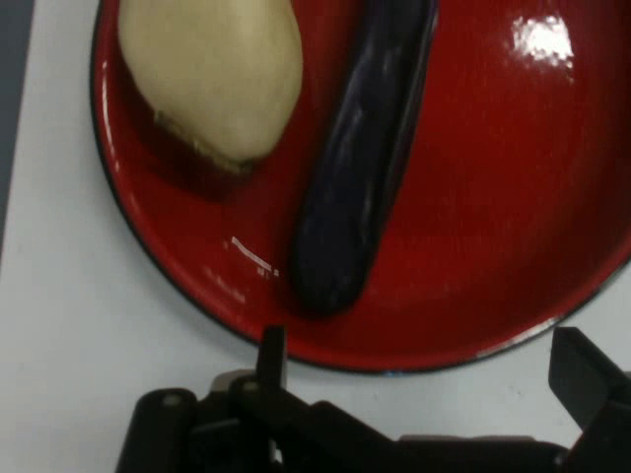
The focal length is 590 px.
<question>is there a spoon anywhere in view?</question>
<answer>no, there's no spoon</answer>
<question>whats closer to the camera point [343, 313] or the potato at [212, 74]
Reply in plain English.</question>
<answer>Between point [343, 313] and the potato at [212, 74], the lens is nearest to the potato at [212, 74].</answer>
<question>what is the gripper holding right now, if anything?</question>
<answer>the gripper isn't holding anything; its fingers are open and empty.</answer>
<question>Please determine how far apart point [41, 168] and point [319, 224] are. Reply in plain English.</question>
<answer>The distance of point [41, 168] from point [319, 224] is about 0.145 m.</answer>
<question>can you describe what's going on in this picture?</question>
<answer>a shiny red plate with a dark rim sits on a white surface, holding a long dark purple item that looks like an eggplant and a rounded pale yellow item. parts of a black gripper show along the bottom edge of the view.</answer>
